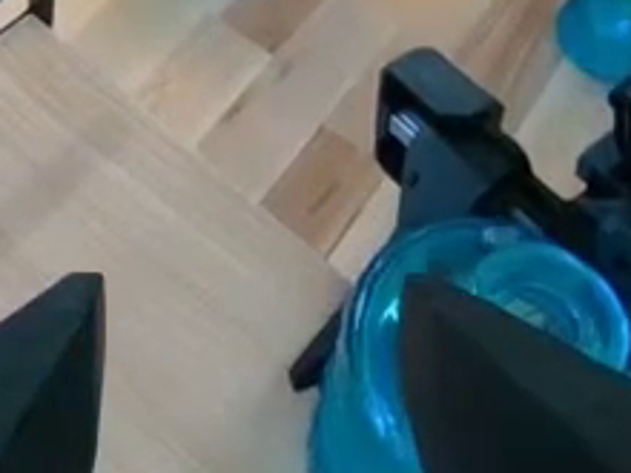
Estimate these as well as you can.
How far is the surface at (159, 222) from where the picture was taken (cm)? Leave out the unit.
28.7
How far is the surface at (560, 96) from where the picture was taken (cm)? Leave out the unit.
55.4
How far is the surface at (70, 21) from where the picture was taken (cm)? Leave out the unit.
48.2
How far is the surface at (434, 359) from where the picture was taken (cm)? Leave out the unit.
9.9
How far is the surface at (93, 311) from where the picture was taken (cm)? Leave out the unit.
9.3
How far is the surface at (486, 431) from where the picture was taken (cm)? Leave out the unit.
8.9
